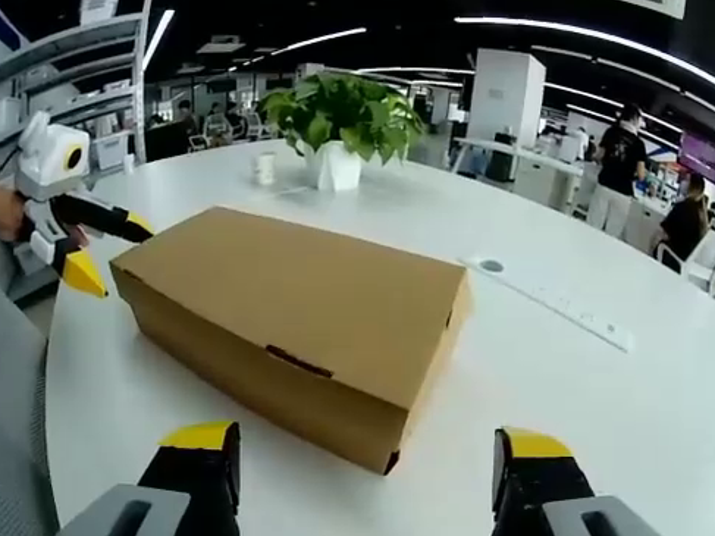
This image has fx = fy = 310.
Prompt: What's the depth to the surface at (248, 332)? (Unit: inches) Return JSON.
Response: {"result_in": 6.6}

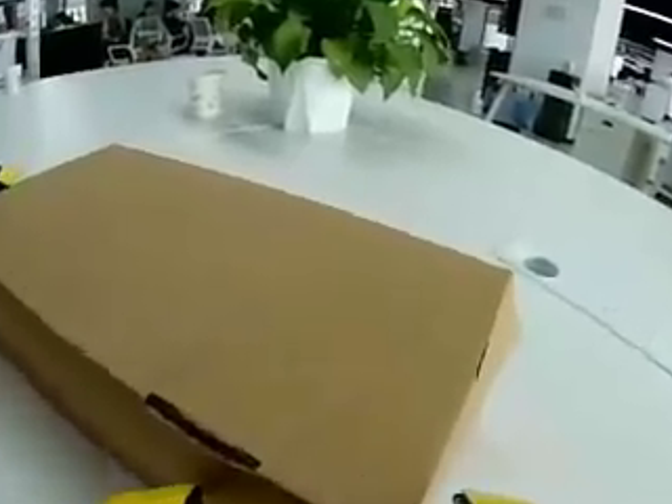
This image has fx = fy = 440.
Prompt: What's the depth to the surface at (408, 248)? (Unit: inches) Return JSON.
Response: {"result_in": 7.8}

